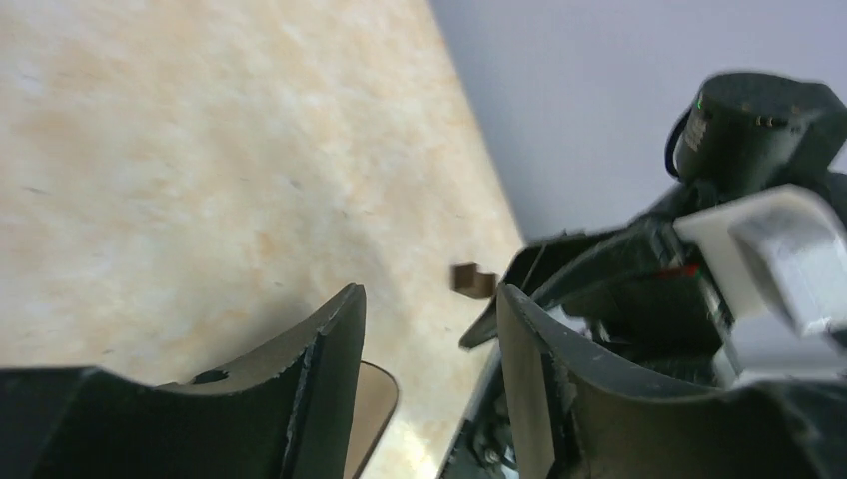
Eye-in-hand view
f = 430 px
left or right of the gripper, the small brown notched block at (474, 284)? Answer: right
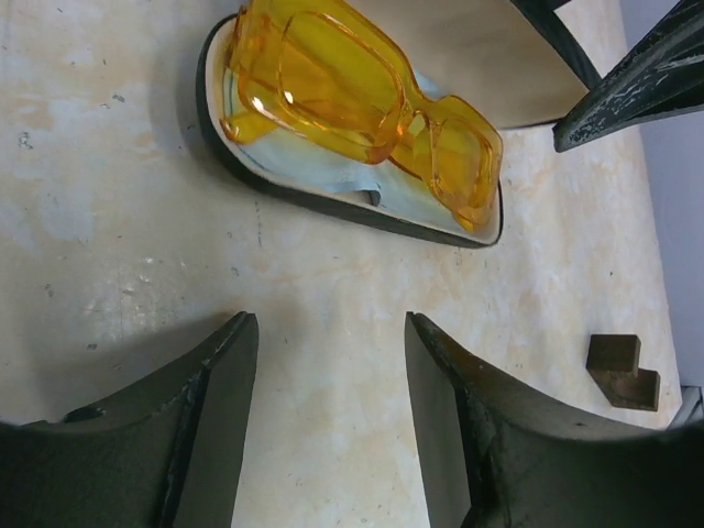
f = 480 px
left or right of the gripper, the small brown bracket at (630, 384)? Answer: right
